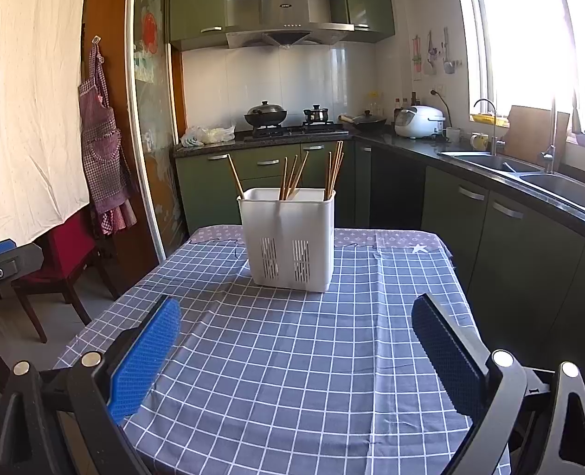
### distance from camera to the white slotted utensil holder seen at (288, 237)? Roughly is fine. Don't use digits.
Forty-three centimetres.

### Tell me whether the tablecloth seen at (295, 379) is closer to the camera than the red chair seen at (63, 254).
Yes.

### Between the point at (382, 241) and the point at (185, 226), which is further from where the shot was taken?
The point at (185, 226).

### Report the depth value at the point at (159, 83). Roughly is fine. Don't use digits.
One hundred fifty-four centimetres.

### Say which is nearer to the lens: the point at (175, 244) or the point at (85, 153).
The point at (85, 153).

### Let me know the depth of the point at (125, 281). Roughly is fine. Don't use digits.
One hundred sixty centimetres.

